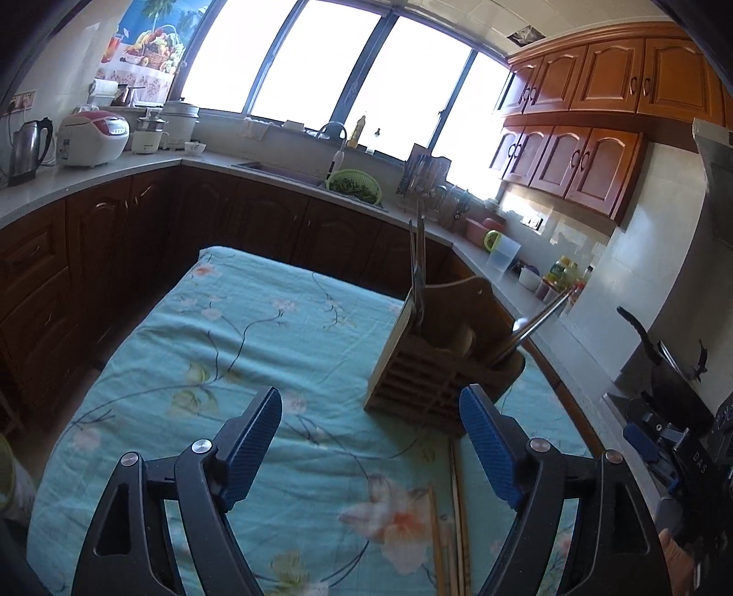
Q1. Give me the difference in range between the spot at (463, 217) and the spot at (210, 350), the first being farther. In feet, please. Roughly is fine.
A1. 5 ft

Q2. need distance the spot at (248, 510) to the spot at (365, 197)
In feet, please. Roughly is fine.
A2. 5 ft

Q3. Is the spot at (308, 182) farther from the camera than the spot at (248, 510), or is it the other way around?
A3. The spot at (308, 182)

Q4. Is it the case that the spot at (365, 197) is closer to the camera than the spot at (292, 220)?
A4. Nope

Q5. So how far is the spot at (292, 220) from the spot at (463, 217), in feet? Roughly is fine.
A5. 4 ft

